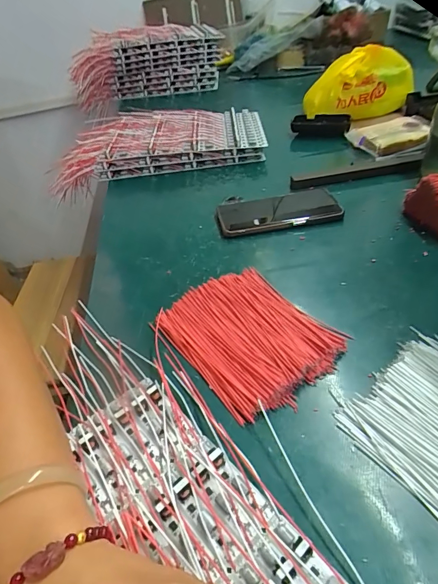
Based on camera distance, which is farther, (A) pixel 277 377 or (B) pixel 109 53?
(B) pixel 109 53

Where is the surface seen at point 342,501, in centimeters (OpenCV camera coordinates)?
(8.1, 13.7, 24.7)

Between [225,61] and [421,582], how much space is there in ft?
3.866

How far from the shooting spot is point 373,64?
0.657 m

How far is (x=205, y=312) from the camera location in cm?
37.4

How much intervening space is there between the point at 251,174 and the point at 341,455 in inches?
19.20

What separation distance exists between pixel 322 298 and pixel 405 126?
40.2 centimetres

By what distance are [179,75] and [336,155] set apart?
0.593m

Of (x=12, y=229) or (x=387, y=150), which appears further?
(x=12, y=229)

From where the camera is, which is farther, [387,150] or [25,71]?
[25,71]

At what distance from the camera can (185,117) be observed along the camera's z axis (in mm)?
737

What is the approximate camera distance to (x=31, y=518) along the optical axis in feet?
0.632

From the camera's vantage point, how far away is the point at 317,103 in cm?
72.0

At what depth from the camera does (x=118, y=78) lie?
1.037 meters

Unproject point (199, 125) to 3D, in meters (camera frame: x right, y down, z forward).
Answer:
(-0.037, -0.321, 0.724)

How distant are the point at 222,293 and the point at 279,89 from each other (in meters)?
0.835

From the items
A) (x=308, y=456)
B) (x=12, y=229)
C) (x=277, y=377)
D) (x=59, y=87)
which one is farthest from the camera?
(x=12, y=229)

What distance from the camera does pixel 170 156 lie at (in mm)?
656

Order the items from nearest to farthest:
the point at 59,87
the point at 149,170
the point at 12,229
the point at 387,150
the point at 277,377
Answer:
the point at 277,377
the point at 387,150
the point at 149,170
the point at 59,87
the point at 12,229

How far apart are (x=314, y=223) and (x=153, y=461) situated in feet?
1.172

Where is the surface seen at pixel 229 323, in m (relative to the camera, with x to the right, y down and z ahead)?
(0.010, 0.030, 0.357)

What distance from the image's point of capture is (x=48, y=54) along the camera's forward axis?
106.6 centimetres

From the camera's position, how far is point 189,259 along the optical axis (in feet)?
1.534
